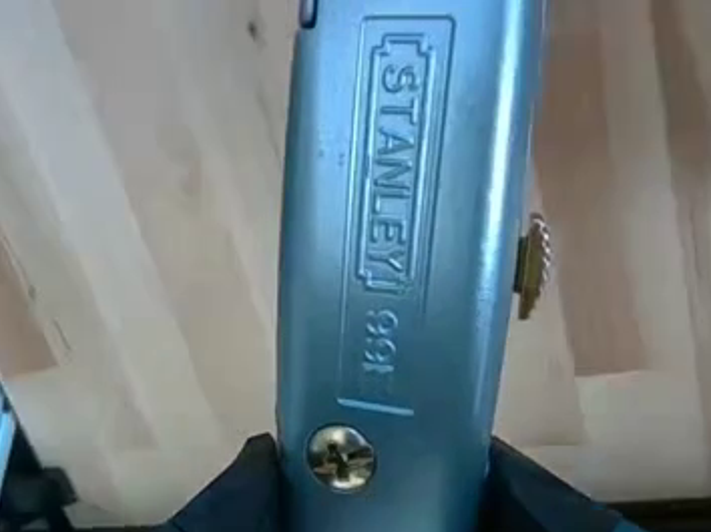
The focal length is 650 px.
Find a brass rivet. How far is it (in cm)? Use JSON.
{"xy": [342, 454], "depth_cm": 8.7}
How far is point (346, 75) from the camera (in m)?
0.08
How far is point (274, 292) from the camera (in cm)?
29.7
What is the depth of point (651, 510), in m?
0.28
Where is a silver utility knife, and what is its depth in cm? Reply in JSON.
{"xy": [418, 65], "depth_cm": 7.5}
